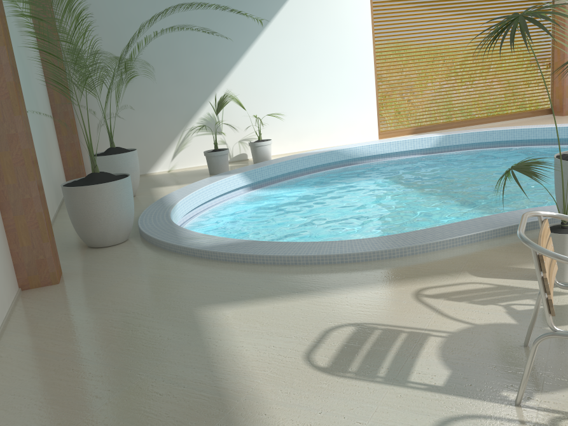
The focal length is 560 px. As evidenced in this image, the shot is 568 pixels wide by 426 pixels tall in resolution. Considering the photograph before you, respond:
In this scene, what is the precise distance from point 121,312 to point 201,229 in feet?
9.82

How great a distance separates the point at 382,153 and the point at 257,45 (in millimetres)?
2908

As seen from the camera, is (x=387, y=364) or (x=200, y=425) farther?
(x=387, y=364)

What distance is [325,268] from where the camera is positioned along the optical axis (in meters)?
4.28

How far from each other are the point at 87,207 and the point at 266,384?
321 cm

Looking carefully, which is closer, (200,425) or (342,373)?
(200,425)

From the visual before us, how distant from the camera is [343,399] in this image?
2565 millimetres

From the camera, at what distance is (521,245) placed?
4.32 metres

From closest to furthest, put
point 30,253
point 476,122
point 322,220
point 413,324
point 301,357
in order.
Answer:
1. point 301,357
2. point 413,324
3. point 30,253
4. point 322,220
5. point 476,122

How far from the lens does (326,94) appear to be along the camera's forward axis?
10.4m

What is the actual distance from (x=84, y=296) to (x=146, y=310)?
69 centimetres

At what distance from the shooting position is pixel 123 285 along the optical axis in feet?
14.4

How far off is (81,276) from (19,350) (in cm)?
133

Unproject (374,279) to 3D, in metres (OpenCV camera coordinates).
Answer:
(0.64, 0.47, 3.96)

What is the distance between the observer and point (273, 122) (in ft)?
33.7

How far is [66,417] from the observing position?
105 inches

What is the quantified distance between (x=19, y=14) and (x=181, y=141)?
5.26m

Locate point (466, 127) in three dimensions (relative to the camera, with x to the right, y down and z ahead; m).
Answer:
(3.68, -1.72, 11.38)

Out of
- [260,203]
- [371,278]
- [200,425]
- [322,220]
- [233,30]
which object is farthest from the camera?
[233,30]

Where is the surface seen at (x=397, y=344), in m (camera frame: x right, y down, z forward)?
(0.61, 0.71, 3.02)

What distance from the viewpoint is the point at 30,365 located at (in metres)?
3.23

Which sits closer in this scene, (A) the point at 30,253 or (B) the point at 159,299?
(B) the point at 159,299

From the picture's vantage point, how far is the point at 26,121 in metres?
4.44
